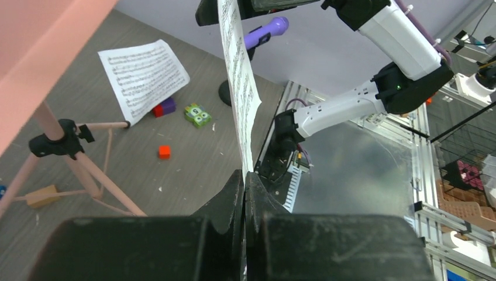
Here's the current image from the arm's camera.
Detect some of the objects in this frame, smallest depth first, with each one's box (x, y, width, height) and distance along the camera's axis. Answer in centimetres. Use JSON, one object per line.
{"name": "pink music stand", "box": [0, 0, 146, 218], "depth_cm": 17.0}
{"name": "wooden block", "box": [26, 185, 35, 23], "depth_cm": 50.3}
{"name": "orange cube", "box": [159, 145, 11, 14], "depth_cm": 63.4}
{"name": "purple microphone", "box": [244, 17, 45, 33], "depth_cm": 67.7}
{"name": "red and purple block", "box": [152, 98, 24, 20], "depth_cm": 69.9}
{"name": "green owl toy", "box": [184, 103, 27, 25], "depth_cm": 72.7}

